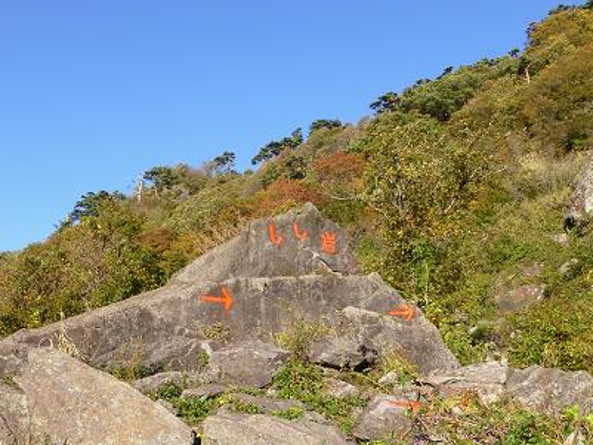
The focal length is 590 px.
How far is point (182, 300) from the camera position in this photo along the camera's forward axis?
12.8 m

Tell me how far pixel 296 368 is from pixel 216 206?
86.5 feet

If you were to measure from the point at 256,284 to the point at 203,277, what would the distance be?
205 cm

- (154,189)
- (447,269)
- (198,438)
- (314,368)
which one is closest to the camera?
(198,438)

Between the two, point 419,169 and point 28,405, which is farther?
point 419,169

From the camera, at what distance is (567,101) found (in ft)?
96.9

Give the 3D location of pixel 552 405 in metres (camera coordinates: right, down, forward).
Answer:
(2.95, 2.11, 6.87)

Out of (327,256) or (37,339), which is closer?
(37,339)

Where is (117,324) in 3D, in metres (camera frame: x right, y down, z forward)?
(-3.72, 2.12, 12.30)

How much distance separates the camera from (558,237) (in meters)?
20.6

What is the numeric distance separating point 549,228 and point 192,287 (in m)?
14.4

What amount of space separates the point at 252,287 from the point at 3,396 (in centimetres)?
584

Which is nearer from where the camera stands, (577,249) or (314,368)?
(314,368)

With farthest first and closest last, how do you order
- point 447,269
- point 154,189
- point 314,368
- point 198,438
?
point 154,189, point 447,269, point 314,368, point 198,438

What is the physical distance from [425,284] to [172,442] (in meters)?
9.39

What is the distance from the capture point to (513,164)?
27285 mm

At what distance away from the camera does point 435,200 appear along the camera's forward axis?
1633cm

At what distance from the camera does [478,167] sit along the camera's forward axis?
61.9 ft

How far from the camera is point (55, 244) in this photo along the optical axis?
30.1m

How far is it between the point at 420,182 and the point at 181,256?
936cm

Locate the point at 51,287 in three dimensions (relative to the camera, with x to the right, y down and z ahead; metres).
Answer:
(-7.69, 2.03, 18.46)

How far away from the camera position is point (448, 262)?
15497 mm

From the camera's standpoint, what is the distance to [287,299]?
13245 mm
